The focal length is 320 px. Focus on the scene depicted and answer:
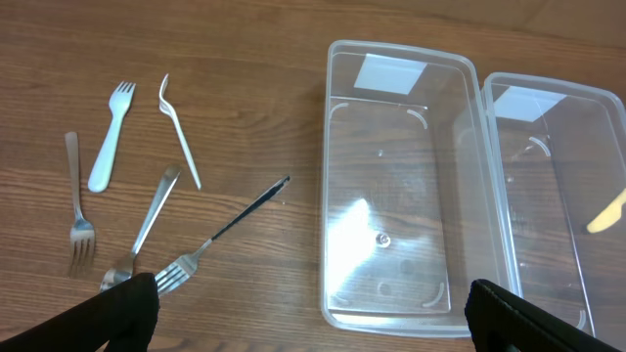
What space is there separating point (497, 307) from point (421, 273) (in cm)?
33.1

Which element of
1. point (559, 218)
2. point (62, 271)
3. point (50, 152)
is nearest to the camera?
point (62, 271)

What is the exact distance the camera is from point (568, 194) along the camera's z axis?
459 mm

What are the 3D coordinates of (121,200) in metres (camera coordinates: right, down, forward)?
(-0.227, 0.028, 0.372)

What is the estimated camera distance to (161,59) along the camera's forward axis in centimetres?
45.2

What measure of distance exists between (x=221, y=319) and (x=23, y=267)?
8.49 inches

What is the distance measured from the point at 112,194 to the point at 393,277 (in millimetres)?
349

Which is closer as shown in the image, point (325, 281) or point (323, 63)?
point (325, 281)

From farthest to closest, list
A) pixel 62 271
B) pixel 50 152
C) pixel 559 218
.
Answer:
pixel 559 218, pixel 50 152, pixel 62 271

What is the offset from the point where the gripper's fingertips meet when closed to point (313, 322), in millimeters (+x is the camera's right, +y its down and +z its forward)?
(0, 128, 257)

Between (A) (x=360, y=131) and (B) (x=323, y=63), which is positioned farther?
(B) (x=323, y=63)

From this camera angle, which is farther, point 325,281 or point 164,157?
point 164,157

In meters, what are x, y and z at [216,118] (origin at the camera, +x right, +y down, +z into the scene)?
(-0.132, -0.079, 0.428)

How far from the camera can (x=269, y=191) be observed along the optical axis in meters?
0.40

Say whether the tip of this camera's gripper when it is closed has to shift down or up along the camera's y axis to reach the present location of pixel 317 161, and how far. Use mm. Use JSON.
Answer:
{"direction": "up", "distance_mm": 54}

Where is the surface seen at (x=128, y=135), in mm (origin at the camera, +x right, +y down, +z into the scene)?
(-237, -53, 403)

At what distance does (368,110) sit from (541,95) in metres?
0.23

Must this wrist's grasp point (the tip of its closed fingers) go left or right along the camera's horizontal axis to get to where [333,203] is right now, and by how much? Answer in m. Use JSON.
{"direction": "right", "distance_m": 0.025}

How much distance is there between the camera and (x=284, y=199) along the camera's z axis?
39.9 centimetres

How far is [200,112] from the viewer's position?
42.8cm

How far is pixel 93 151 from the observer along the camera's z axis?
0.39m

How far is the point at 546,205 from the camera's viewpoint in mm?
448

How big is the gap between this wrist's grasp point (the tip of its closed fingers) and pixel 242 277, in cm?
28.8

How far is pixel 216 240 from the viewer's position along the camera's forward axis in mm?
371

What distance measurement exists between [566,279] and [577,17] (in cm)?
44.9

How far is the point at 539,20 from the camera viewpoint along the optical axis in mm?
555

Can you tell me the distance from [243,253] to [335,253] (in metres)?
0.11
